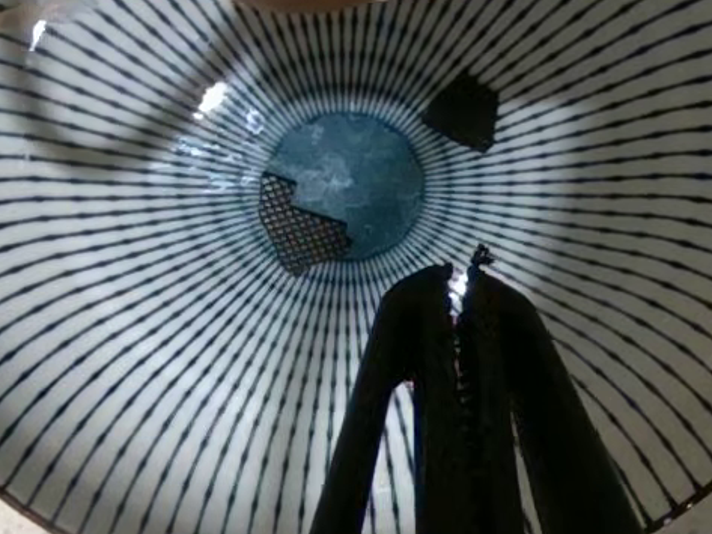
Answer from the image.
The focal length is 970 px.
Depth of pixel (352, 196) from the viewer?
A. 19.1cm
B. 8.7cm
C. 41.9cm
A
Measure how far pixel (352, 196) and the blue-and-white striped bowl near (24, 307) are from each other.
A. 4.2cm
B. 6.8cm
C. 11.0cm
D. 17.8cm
B
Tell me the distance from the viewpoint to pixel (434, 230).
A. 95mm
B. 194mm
B
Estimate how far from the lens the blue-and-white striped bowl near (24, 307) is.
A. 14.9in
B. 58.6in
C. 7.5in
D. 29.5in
C
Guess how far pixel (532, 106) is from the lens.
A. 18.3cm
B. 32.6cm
A
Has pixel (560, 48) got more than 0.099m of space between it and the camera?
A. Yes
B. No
A
